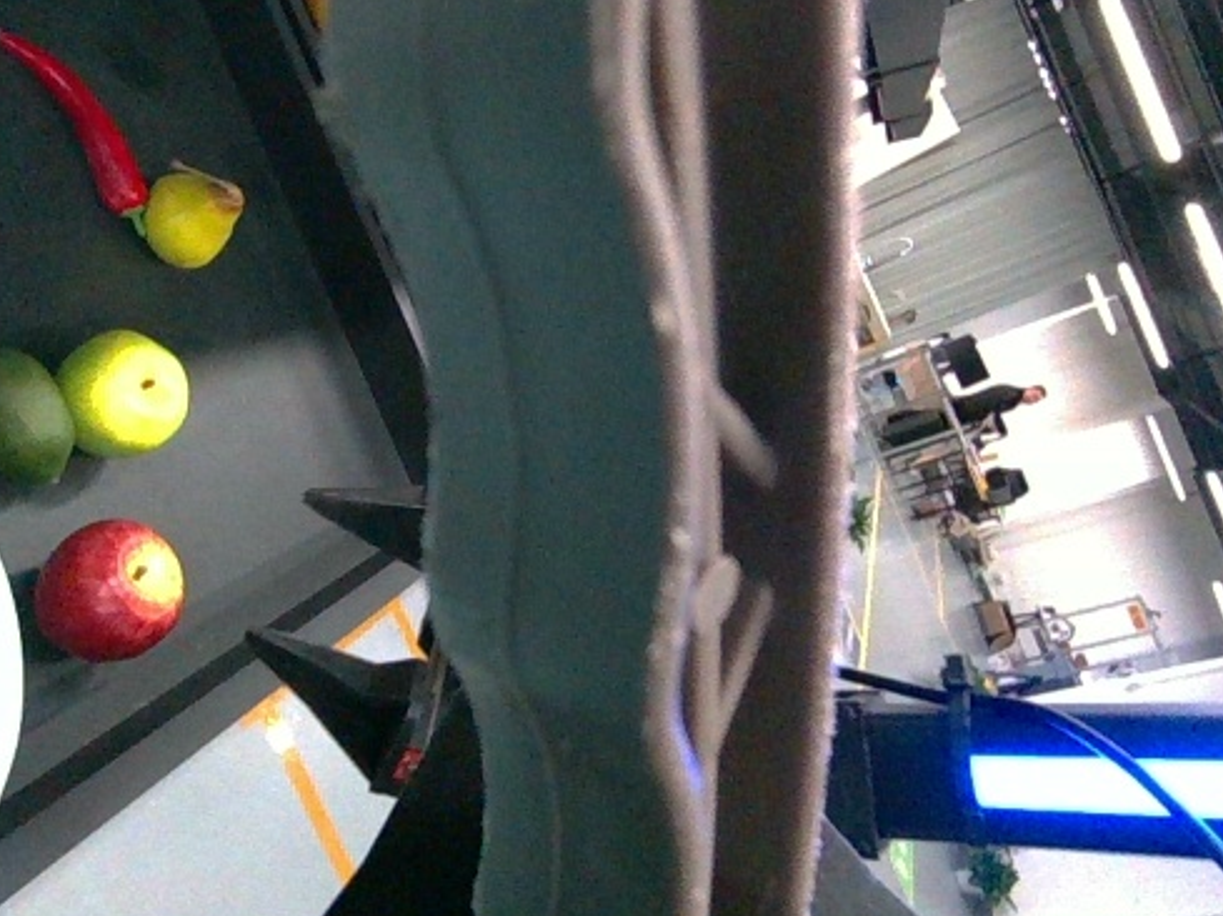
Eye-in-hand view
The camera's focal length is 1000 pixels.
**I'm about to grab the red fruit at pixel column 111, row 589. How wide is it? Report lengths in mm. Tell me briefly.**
Maybe 79 mm.

